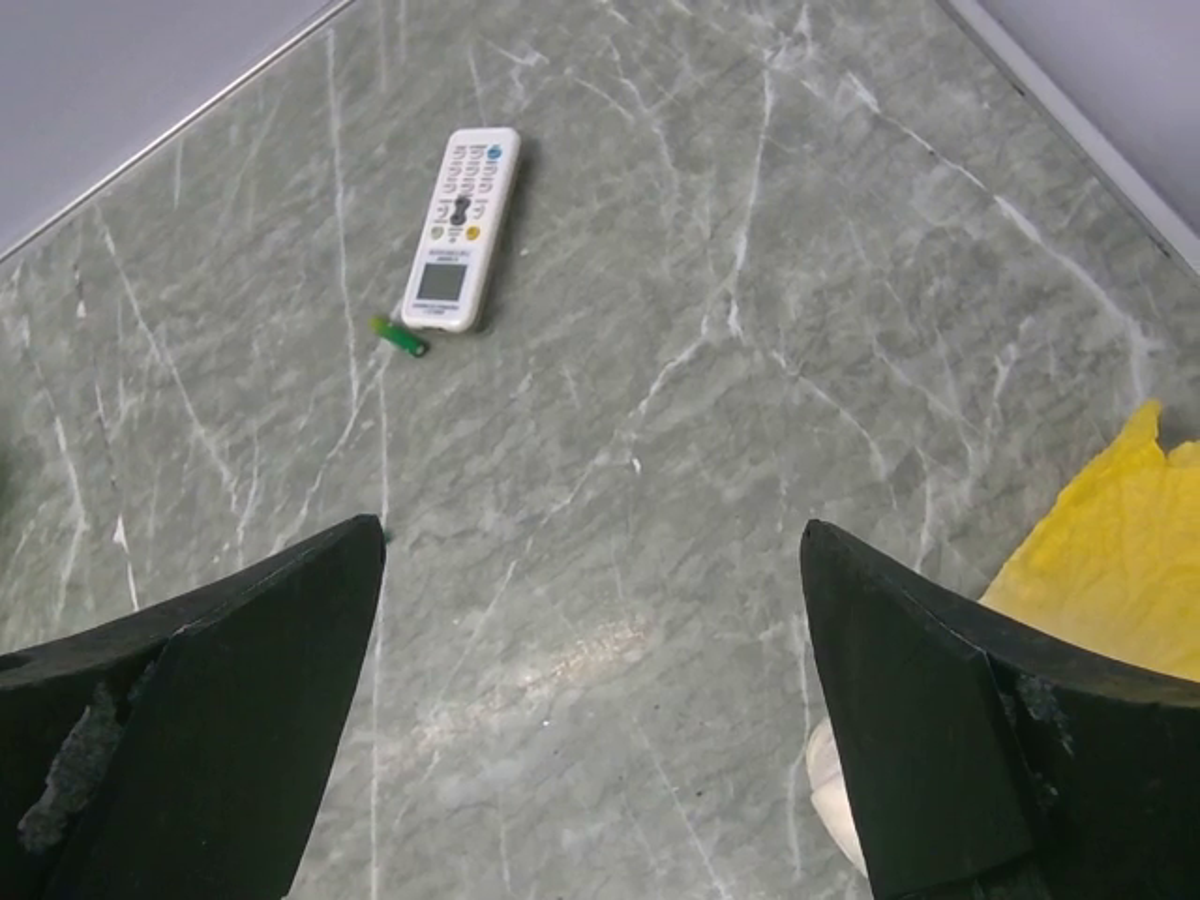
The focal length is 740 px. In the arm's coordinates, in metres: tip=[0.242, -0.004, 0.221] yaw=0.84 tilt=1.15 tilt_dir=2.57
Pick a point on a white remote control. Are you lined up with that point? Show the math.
White remote control: pixel (447, 280)
Spot straight below the gripper: (761, 594)
Offset right in the picture ≈ -0.170 m
Offset up in the picture ≈ 0.179 m
Picture right, in the arm's axes = (cos(yaw), sin(yaw)) = (cos(0.84), sin(0.84)) = (0.667, 0.745)
Picture up, in the arm's axes = (-sin(yaw), cos(yaw)) = (-0.745, 0.667)
Move = offset right × picture right + offset up × picture up = -0.170 × (0.667, 0.745) + 0.179 × (-0.745, 0.667) = (-0.247, -0.007) m
New position = tip + move = (0.242, -0.004) + (-0.247, -0.007) = (-0.005, -0.011) m
Distance to move = √((-0.247)² + (-0.007)²) = 0.247 m
Lined up (within 0.02 m)? 0.247 ≥ 0.02, so no
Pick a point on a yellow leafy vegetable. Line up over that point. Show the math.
Yellow leafy vegetable: pixel (1107, 572)
Spot straight below the gripper: (761, 594)
Offset right in the picture ≈ 0.125 m
Offset up in the picture ≈ 0.000 m
Picture right, in the arm's axes = (cos(yaw), sin(yaw)) = (cos(0.84), sin(0.84)) = (0.667, 0.745)
Picture up, in the arm's axes = (-sin(yaw), cos(yaw)) = (-0.745, 0.667)
Move = offset right × picture right + offset up × picture up = 0.125 × (0.667, 0.745) + 0.000 × (-0.745, 0.667) = (0.083, 0.093) m
New position = tip + move = (0.242, -0.004) + (0.083, 0.093) = (0.325, 0.089) m
Distance to move = √(0.083² + 0.093²) = 0.125 m
Lined up before moving (within 0.02 m)? 0.125 ≥ 0.02, so no
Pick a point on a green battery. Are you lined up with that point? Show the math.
Green battery: pixel (398, 336)
Spot straight below the gripper: (761, 594)
Offset right in the picture ≈ -0.212 m
Offset up in the picture ≈ 0.156 m
Picture right, in the arm's axes = (cos(yaw), sin(yaw)) = (cos(0.84), sin(0.84)) = (0.667, 0.745)
Picture up, in the arm's axes = (-sin(yaw), cos(yaw)) = (-0.745, 0.667)
Move = offset right × picture right + offset up × picture up = -0.212 × (0.667, 0.745) + 0.156 × (-0.745, 0.667) = (-0.258, -0.054) m
New position = tip + move = (0.242, -0.004) + (-0.258, -0.054) = (-0.016, -0.058) m
Distance to move = √((-0.258)² + (-0.054)²) = 0.264 m
Lined up (within 0.02 m)? 0.264 ≥ 0.02, so no
